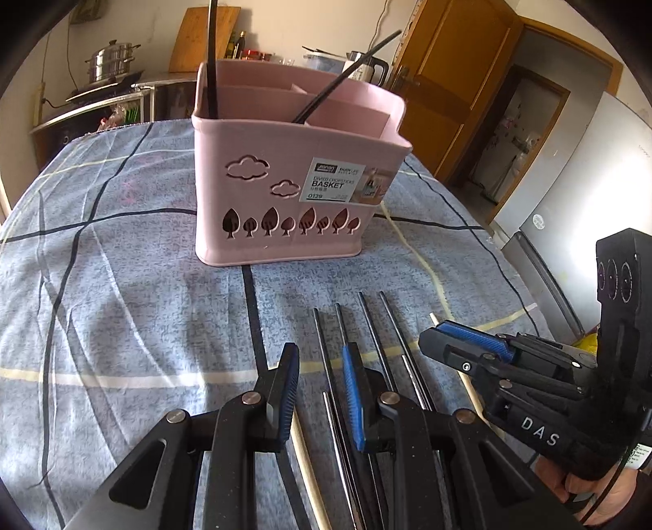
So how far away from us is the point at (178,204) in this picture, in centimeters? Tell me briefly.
Roughly 20.1 centimetres from the viewpoint.
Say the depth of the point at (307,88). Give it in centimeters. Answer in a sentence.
It's about 16.4 centimetres away.
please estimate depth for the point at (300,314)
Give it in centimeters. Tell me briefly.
Roughly 16.9 centimetres from the viewpoint.
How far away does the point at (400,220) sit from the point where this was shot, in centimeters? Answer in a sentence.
The point at (400,220) sits about 28.5 centimetres away.
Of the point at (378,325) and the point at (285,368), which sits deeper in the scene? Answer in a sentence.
The point at (378,325) sits farther back.
